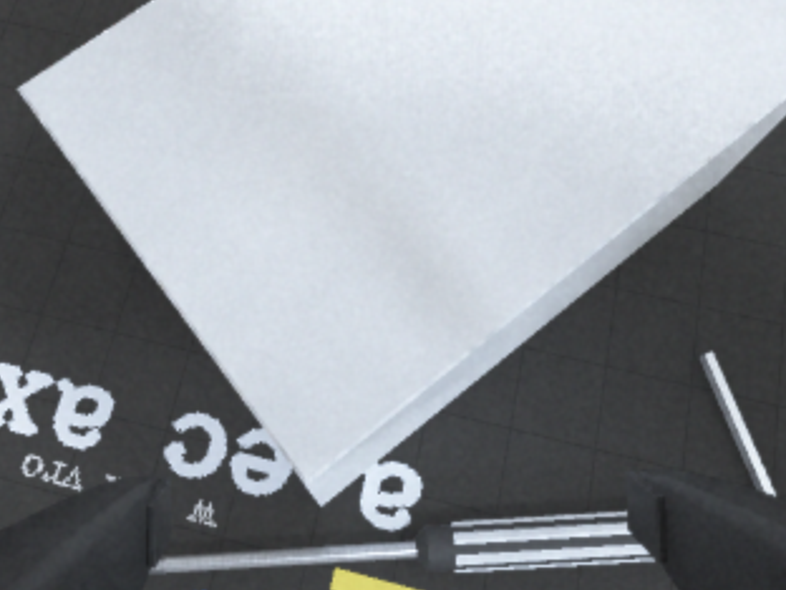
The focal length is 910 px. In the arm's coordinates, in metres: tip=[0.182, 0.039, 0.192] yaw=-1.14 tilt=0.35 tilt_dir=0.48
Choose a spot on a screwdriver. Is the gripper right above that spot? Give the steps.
Screwdriver: at (459, 548)
Where the gripper would land: (380, 522)
Gap right in the image ~ 0.021 m
Gap up in the image ~ -0.007 m
Image right, in the arm's axes = (cos(yaw), sin(yaw)) = (cos(-1.14), sin(-1.14)) = (0.418, -0.909)
Image up, in the arm's axes = (-sin(yaw), cos(yaw)) = (0.909, 0.418)
Move = gap right * image right + gap up * image up = 0.021 * (0.418, -0.909) + (-0.007) * (0.909, 0.418) = (0.002, -0.022) m
New position = tip + move = (0.182, 0.039) + (0.002, -0.022) = (0.184, 0.017) m
Distance to move = sqrt(0.002**2 + (-0.022)**2) = 0.022 m
Lined up (within 0.02 m)? 0.022 >= 0.02, so no
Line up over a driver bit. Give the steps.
Driver bit: at (736, 424)
Where the gripper would land: (380, 522)
Gap right in the image ~ 0.101 m
Gap up in the image ~ 0.024 m
Image right, in the arm's axes = (cos(yaw), sin(yaw)) = (cos(-1.14), sin(-1.14)) = (0.418, -0.909)
Image up, in the arm's axes = (-sin(yaw), cos(yaw)) = (0.909, 0.418)
Move = gap right * image right + gap up * image up = 0.101 * (0.418, -0.909) + 0.024 * (0.909, 0.418) = (0.064, -0.082) m
New position = tip + move = (0.182, 0.039) + (0.064, -0.082) = (0.246, -0.043) m
Distance to move = sqrt(0.064**2 + (-0.082)**2) = 0.104 m
Lined up before the move (within 0.02 m)? 0.104 >= 0.02, so no
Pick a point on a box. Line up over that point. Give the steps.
Box: at (432, 109)
Where the gripper would land: (380, 522)
Gap right in the image ~ 0.013 m
Gap up in the image ~ 0.083 m
Image right, in the arm's axes = (cos(yaw), sin(yaw)) = (cos(-1.14), sin(-1.14)) = (0.418, -0.909)
Image up, in the arm's axes = (-sin(yaw), cos(yaw)) = (0.909, 0.418)
Move = gap right * image right + gap up * image up = 0.013 * (0.418, -0.909) + 0.083 * (0.909, 0.418) = (0.081, 0.023) m
New position = tip + move = (0.182, 0.039) + (0.081, 0.023) = (0.263, 0.062) m
Distance to move = sqrt(0.081**2 + 0.023**2) = 0.084 m
Lined up before the move (within 0.02 m)? 0.084 >= 0.02, so no
